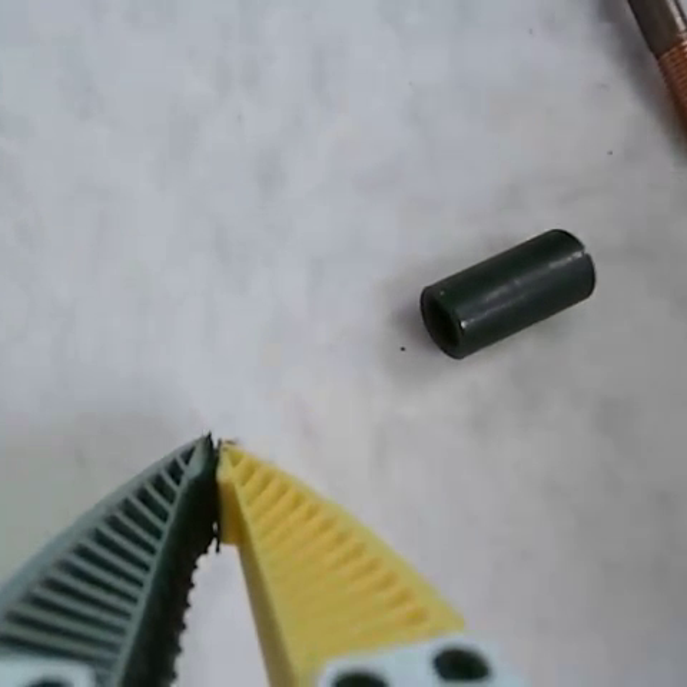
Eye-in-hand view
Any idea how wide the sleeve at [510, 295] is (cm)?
1.8 cm
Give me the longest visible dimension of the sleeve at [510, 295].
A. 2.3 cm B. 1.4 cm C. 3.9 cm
C
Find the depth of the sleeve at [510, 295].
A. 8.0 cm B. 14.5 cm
B
